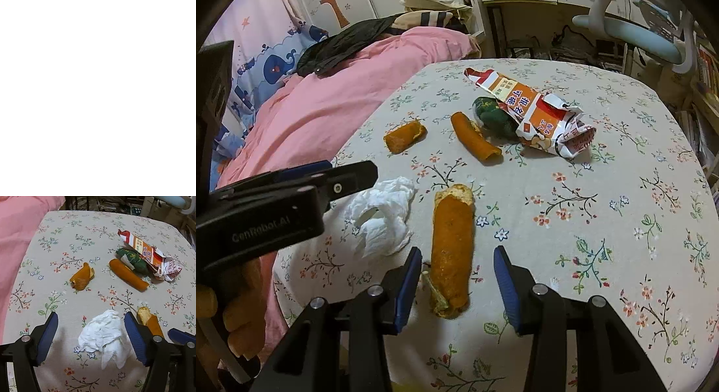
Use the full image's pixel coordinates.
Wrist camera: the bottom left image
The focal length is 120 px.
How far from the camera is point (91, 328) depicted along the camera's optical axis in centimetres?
15.0

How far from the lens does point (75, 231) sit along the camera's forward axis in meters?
0.273

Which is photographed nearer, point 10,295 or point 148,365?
point 148,365

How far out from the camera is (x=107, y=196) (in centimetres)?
116.5

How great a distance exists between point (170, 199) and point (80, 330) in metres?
0.761

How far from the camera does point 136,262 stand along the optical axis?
0.669 feet

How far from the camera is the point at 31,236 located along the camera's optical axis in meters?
0.248

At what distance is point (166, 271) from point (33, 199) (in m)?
0.506

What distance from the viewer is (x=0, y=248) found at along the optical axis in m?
0.173

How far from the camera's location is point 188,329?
17.3cm

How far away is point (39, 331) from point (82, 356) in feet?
0.244

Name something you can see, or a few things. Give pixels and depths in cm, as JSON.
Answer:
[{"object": "tabletop", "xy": [181, 264], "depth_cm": 26.9}, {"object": "crumpled white tissue", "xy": [105, 336], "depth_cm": 14.6}]

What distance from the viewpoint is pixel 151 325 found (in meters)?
0.152

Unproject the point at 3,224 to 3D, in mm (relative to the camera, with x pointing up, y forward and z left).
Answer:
(163, 199, 228)

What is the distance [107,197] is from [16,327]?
1.595 m

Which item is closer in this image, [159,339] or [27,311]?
[159,339]

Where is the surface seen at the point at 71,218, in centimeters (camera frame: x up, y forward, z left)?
(21.9, 30.7, 7.4)

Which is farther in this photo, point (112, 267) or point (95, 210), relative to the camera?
point (95, 210)
